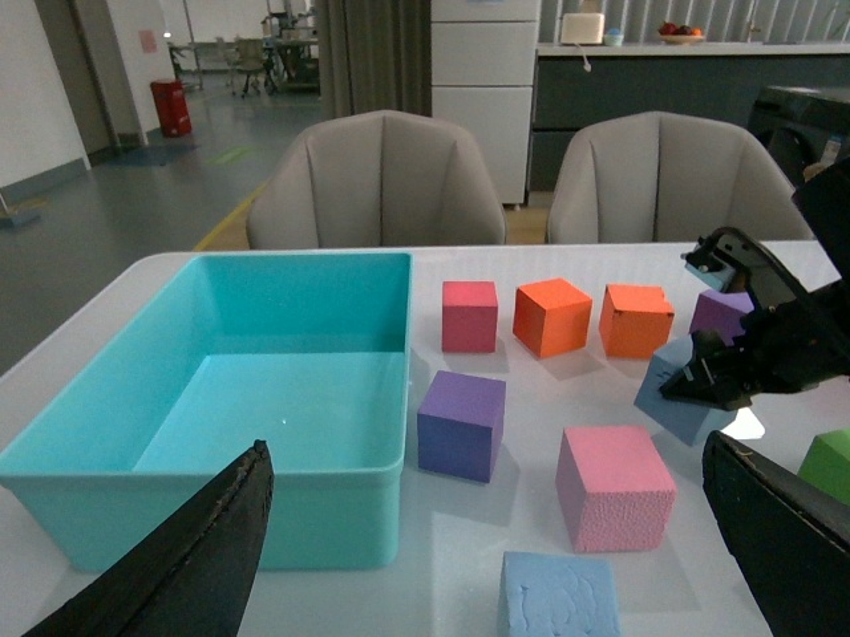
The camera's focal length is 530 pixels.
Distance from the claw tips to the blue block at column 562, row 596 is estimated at 0.220 metres.
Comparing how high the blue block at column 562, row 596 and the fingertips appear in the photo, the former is lower.
